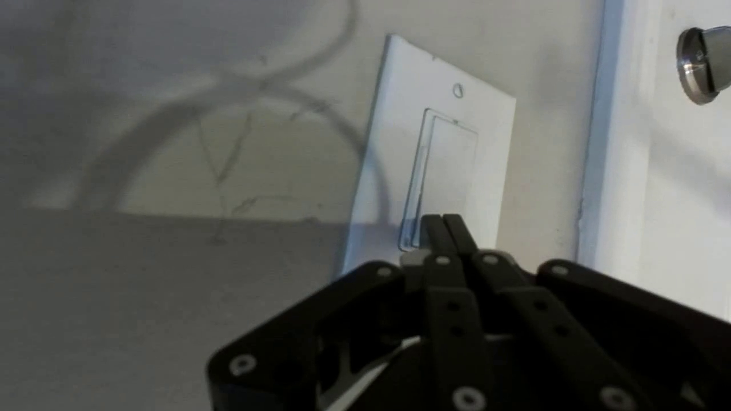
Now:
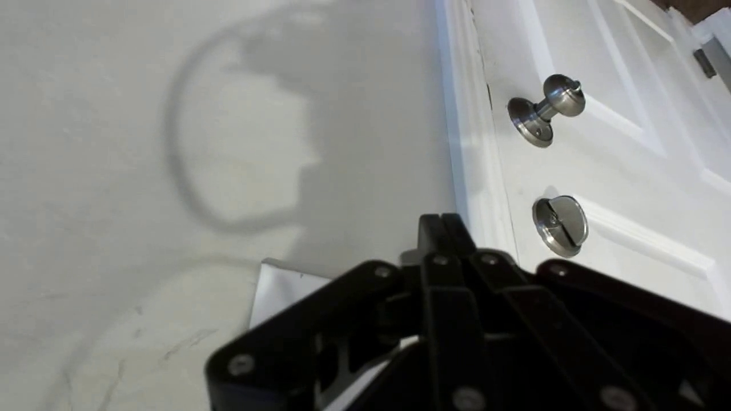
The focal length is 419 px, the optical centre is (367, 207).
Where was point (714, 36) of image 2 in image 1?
out of view
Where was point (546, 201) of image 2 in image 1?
[699, 31]
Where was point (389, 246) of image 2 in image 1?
[525, 47]
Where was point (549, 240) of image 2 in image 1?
[688, 79]
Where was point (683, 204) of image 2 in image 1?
out of view
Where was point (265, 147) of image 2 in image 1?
out of view
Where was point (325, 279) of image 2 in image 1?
[456, 70]
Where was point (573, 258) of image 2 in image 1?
[703, 106]
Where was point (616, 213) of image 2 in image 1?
out of view
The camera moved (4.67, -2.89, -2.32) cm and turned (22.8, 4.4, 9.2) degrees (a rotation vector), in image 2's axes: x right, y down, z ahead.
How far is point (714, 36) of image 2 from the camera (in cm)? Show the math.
Same point in image 1: out of view, so can't triangulate
Depth by eye ≈ 126.3 cm
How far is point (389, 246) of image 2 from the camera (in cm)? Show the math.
Same point in image 1: (525, 47)
Lens distortion: small
Corrected for the turn = (525, 47) rotated by (-22.8, -4.4, -9.2) degrees = (467, 204)
Disparity in x = 467 − 389 = 78 px
Pixels from centre = 467 − 367 = 100 px
Depth = (focal length × move right − pixels from centre × move ahead) / disparity = (419 × 4.67 − 100 × (-2.32)) / 78 = (1956.73 − (-232)) / 78 = 2188.73 / 78 = 28.1 cm
